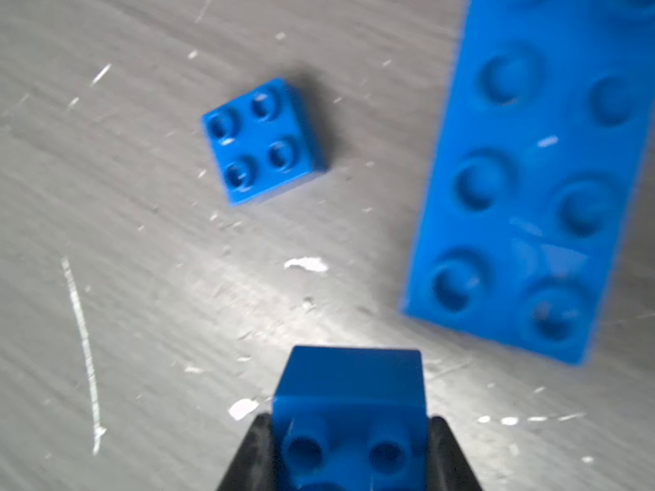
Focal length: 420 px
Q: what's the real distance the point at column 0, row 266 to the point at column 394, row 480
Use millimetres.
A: 197
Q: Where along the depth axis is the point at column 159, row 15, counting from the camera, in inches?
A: 6.5
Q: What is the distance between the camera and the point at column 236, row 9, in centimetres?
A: 15.4
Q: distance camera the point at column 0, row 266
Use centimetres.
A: 20.4
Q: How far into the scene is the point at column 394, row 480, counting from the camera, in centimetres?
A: 8.7
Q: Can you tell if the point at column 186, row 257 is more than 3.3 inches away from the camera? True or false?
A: true
